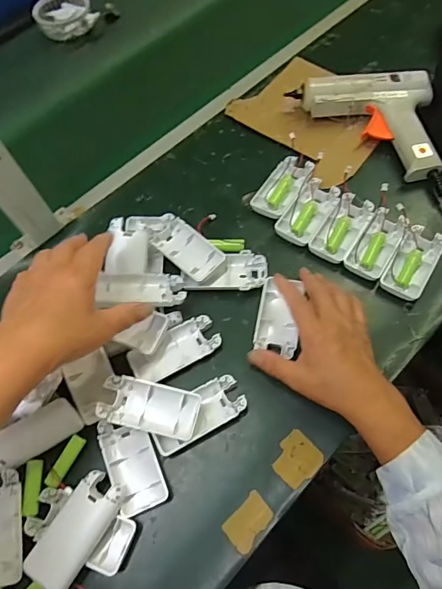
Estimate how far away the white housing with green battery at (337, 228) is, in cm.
49.8
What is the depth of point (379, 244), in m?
0.48
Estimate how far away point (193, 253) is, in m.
0.48
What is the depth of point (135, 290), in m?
0.44
